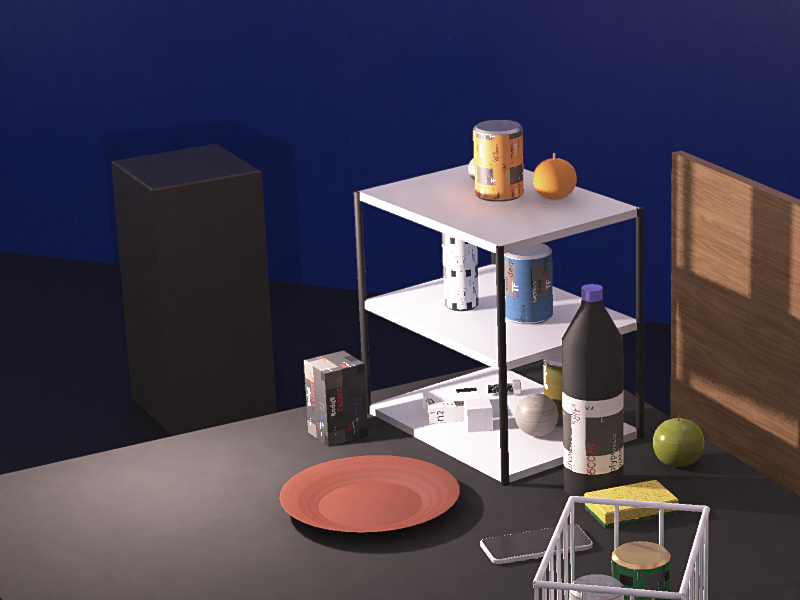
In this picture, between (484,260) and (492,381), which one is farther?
(484,260)

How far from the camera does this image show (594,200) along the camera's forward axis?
326.2 centimetres

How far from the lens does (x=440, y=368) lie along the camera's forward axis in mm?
5492

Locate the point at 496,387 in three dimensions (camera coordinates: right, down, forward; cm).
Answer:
(15.5, 14.1, 348.1)

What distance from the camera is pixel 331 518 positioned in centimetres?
310.7

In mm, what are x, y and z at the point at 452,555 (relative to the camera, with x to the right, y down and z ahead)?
(73, 353, 2991)

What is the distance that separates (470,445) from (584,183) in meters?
2.47

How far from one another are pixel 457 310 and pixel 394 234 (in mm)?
2627

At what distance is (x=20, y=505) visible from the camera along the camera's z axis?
3.20 metres

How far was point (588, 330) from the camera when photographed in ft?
10.06

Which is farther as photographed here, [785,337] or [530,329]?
[785,337]

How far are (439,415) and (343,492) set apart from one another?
0.880ft

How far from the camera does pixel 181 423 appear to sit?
5.14 meters

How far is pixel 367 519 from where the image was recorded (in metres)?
3.10

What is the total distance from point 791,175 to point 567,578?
2860 mm

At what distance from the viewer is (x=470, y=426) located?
10.997 ft

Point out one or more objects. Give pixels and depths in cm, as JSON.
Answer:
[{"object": "box", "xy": [447, 404], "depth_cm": 339.4}]

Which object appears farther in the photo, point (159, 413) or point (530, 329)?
point (159, 413)
